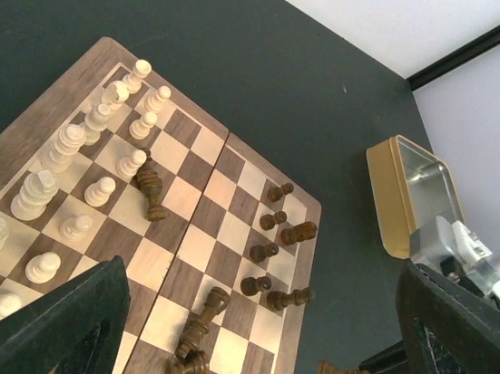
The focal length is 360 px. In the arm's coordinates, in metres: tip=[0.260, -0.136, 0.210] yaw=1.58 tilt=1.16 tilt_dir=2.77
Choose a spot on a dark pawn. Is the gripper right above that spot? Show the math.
Dark pawn: at (251, 285)
Spot straight below the gripper: (59, 338)
Gap right in the image ≈ 0.126 m
Gap up in the image ≈ 0.047 m
Image right, in the arm's axes = (cos(yaw), sin(yaw)) = (cos(1.58), sin(1.58)) = (-0.009, 1.000)
Image up, in the arm's axes = (-sin(yaw), cos(yaw)) = (-1.000, -0.009)
Move = gap right · image right + gap up · image up = 0.126 · (-0.009, 1.000) + 0.047 · (-1.000, -0.009) = (-0.048, 0.126) m
Goal = tip + move = (0.260, -0.136) + (-0.048, 0.126) = (0.212, -0.010) m
Length of the move = √((-0.048)² + 0.126²) = 0.135 m
Lined up (within 0.02 m)? 0.135 ≥ 0.02, so no
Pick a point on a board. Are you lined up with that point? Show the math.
Board: at (186, 254)
Spot straight below the gripper: (59, 338)
Gap right in the image ≈ 0.069 m
Gap up in the image ≈ 0.064 m
Image right, in the arm's axes = (cos(yaw), sin(yaw)) = (cos(1.58), sin(1.58)) = (-0.009, 1.000)
Image up, in the arm's axes = (-sin(yaw), cos(yaw)) = (-1.000, -0.009)
Move = gap right · image right + gap up · image up = 0.069 · (-0.009, 1.000) + 0.064 · (-1.000, -0.009) = (-0.065, 0.068) m
Goal = tip + move = (0.260, -0.136) + (-0.065, 0.068) = (0.195, -0.068) m
Length of the move = √((-0.065)² + 0.068²) = 0.094 m
Lined up (within 0.02 m)? 0.094 ≥ 0.02, so no
